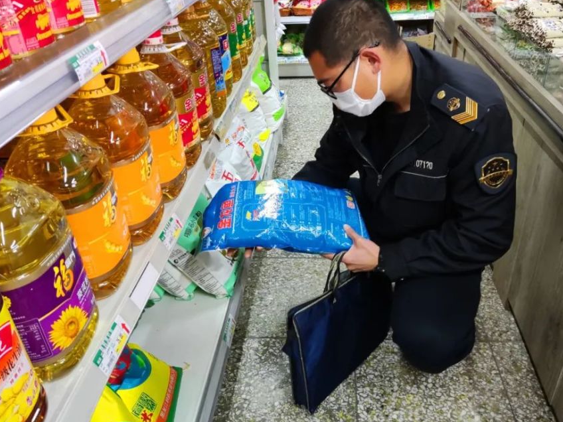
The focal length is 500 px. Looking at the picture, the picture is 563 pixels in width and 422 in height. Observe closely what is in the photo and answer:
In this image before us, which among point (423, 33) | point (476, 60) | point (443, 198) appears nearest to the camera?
point (443, 198)

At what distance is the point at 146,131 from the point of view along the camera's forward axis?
1114 millimetres

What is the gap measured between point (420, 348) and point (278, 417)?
1.86 ft

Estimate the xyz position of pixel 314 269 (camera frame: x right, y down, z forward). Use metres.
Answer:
(0.16, 0.29, 2.47)

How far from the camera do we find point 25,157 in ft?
3.05

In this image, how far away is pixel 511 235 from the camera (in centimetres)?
157

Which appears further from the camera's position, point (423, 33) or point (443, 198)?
point (423, 33)

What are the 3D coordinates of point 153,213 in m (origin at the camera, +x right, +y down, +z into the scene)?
(-0.29, 0.00, 1.14)

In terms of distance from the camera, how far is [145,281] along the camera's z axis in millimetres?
1063

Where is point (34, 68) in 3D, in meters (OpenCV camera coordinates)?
(-0.35, -0.20, 0.71)

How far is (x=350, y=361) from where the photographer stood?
6.09ft

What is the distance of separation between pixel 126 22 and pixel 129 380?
951 mm

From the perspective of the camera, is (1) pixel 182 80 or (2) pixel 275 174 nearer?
(1) pixel 182 80

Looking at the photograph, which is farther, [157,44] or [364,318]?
[364,318]

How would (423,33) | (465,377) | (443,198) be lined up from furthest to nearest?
(423,33) > (465,377) > (443,198)

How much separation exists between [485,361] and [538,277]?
395 mm

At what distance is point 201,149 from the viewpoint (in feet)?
5.25

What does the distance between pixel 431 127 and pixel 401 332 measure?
2.40ft

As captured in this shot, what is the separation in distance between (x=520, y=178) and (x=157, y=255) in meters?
1.58

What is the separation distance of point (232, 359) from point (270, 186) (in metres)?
0.77

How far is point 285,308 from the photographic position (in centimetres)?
226

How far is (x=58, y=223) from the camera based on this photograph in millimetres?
790

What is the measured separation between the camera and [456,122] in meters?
1.42
